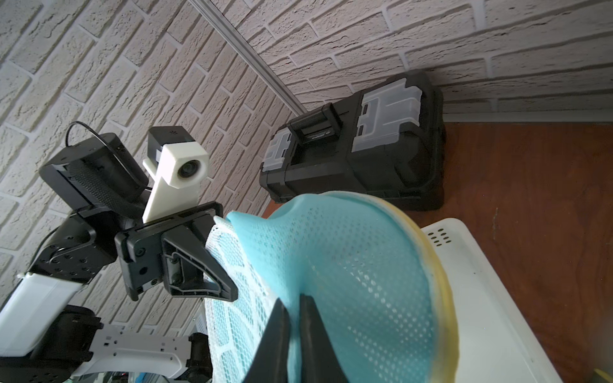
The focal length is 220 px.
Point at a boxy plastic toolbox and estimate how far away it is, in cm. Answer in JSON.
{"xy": [365, 144], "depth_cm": 36.8}
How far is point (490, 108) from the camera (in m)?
0.428
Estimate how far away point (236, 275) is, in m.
0.178
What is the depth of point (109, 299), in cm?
65.3
